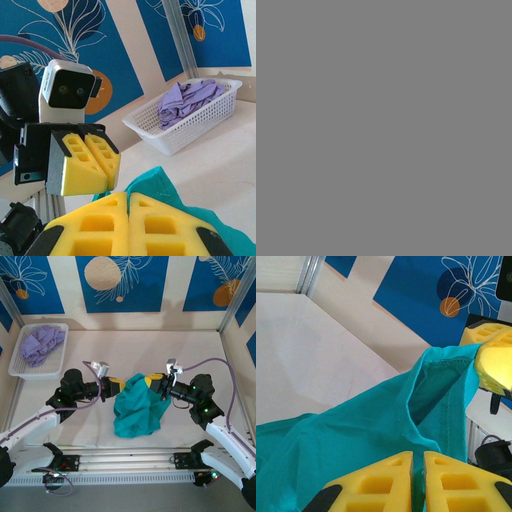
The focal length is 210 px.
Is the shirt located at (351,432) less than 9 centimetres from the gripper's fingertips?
Yes
